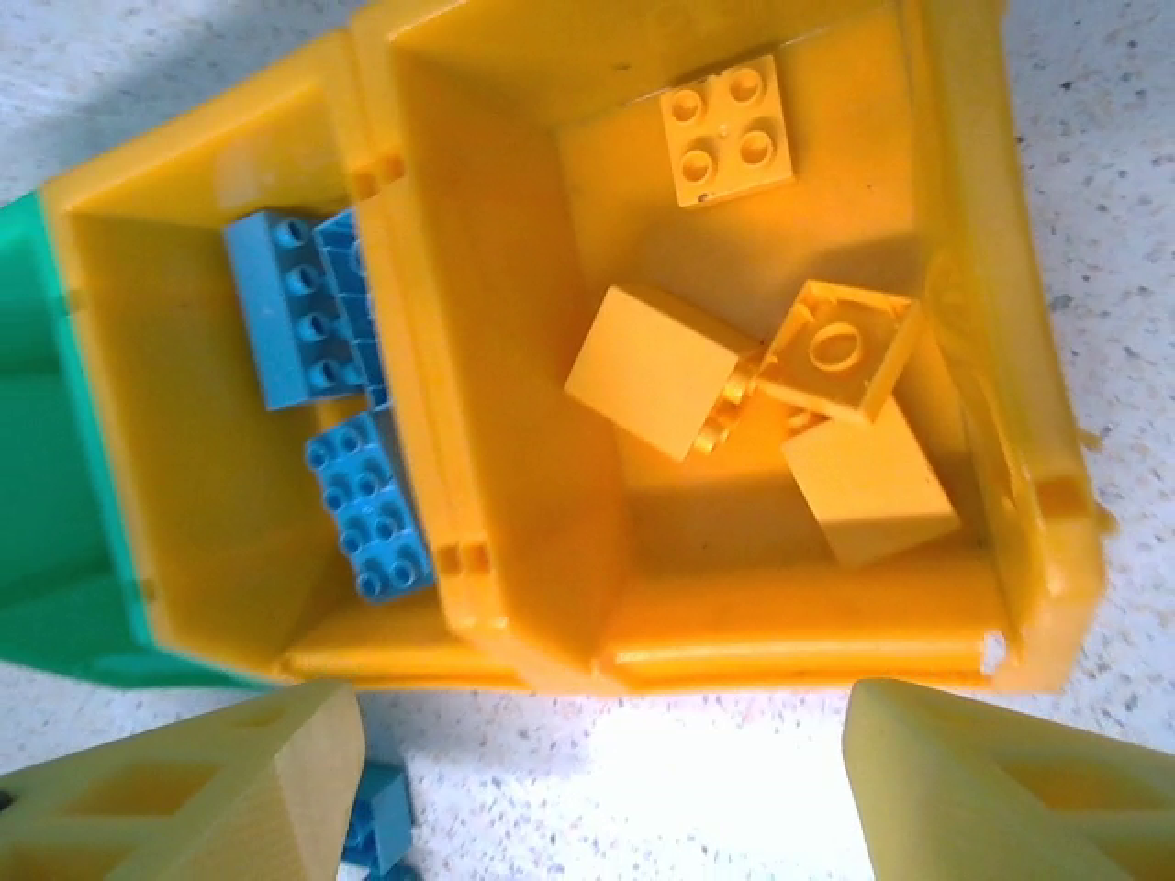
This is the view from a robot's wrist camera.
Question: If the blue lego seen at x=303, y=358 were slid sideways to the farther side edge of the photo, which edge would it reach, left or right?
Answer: right

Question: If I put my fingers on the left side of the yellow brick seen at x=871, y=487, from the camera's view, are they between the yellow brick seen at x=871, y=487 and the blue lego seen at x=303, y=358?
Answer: yes

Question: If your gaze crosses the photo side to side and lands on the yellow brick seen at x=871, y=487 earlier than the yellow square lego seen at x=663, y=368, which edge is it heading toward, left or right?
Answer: left

